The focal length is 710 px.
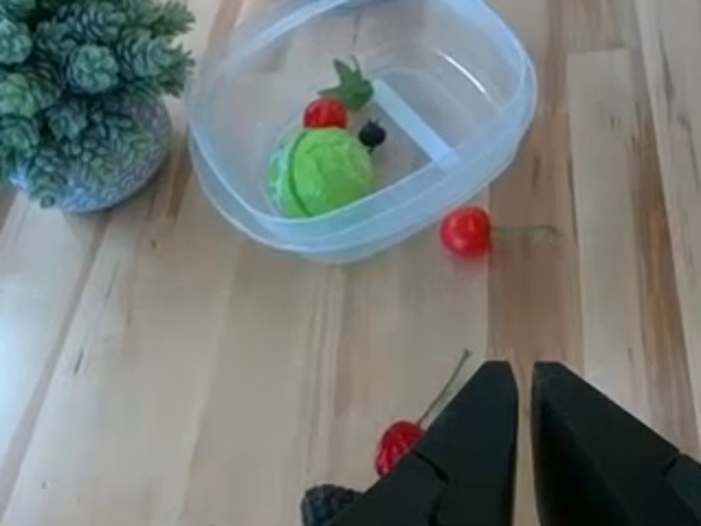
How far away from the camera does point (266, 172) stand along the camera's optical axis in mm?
426

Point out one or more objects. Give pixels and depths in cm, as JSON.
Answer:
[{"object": "small red cherry", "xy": [464, 234], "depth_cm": 34.1}]

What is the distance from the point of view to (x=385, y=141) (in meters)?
0.411

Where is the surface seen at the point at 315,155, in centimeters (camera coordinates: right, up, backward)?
(-1.6, 5.4, -36.5)

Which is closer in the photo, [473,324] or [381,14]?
[473,324]

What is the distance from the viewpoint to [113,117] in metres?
0.382

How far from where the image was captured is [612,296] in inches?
12.40

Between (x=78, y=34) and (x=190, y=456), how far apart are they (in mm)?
204

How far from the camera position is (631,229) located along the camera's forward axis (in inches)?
13.00

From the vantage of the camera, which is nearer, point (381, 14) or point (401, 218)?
point (401, 218)

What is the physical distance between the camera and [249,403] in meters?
0.347

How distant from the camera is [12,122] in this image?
0.363 meters

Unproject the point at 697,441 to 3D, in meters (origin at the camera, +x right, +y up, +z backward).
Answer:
(0.141, -0.073, -0.269)

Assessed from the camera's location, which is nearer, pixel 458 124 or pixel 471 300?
pixel 471 300

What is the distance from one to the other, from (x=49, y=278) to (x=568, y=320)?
0.291m

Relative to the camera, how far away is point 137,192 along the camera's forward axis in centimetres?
44.9

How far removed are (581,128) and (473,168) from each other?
0.074 meters

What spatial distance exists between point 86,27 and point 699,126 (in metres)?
0.307
